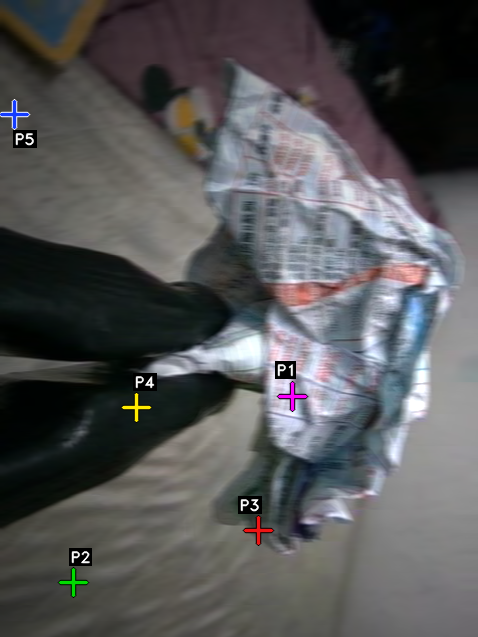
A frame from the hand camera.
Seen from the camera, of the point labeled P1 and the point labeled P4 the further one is the point labeled P1.
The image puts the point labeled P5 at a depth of 402 mm.
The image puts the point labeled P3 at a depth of 110 mm.
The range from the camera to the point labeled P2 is 481 mm.
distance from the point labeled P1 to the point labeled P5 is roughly 444 mm
